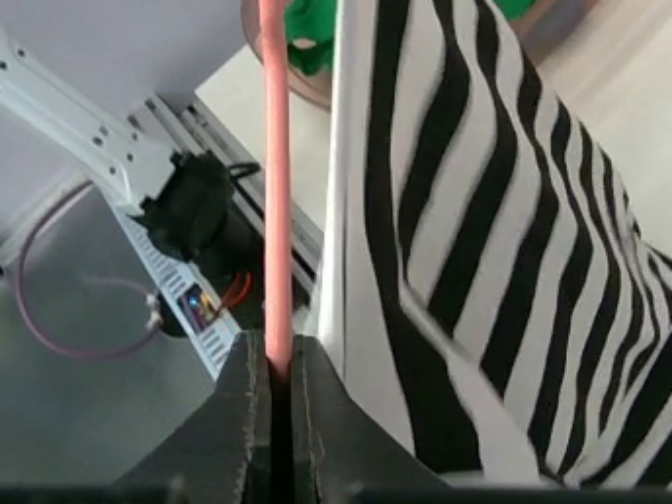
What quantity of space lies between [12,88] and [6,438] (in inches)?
15.91

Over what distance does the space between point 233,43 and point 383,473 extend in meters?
0.965

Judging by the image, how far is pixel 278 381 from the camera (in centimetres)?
11.3

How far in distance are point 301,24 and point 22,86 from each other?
0.305 metres

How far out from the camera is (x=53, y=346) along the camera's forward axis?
82.2 cm

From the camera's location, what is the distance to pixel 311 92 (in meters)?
0.706

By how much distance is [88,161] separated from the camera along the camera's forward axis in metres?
0.615

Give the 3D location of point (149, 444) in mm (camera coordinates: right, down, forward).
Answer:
(-175, 180, 708)

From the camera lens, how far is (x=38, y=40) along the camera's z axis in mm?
843

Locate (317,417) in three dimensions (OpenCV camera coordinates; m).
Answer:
(-0.002, 0.021, 0.096)

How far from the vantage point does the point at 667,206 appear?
2.007 ft

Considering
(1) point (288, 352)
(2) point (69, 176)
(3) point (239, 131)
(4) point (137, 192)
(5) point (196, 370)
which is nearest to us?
(1) point (288, 352)

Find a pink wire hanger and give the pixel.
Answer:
(276, 159)

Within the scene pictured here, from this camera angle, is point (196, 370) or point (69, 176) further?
point (69, 176)

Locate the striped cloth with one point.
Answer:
[518,213]

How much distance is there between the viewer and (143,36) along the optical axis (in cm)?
91.4

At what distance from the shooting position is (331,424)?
9.3 centimetres

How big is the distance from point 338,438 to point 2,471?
2.586 ft

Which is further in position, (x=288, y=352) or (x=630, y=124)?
(x=630, y=124)
